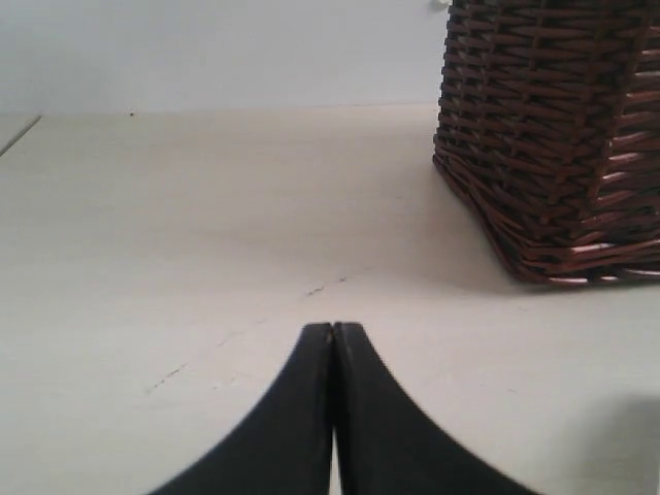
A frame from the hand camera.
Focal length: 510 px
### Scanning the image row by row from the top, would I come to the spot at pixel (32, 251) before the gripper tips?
yes

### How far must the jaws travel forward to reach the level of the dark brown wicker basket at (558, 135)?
approx. 23.7 cm

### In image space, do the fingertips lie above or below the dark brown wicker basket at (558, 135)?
below

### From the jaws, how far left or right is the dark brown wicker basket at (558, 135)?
right: 15.1 cm

